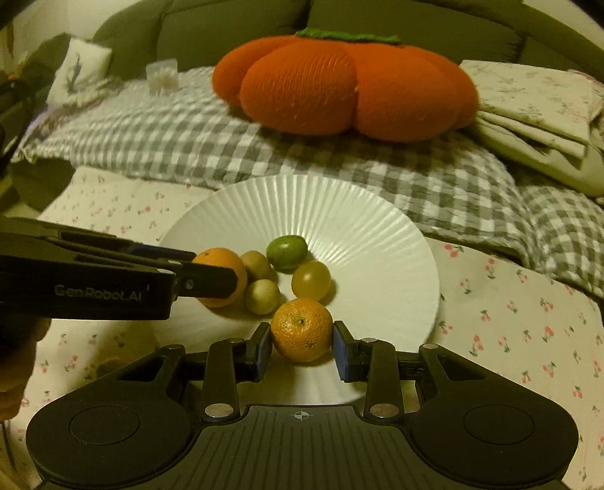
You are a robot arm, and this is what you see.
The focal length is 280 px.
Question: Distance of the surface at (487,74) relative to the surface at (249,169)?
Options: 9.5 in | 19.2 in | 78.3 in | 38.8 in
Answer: 19.2 in

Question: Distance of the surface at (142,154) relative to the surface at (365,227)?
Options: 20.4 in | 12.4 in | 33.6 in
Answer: 12.4 in

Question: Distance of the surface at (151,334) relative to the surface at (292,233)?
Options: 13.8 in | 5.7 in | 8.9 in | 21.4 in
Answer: 5.7 in

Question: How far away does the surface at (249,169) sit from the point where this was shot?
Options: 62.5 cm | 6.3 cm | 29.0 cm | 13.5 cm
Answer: 29.0 cm

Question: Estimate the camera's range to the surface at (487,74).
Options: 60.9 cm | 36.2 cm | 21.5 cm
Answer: 36.2 cm

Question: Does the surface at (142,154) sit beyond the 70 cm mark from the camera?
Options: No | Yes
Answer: No

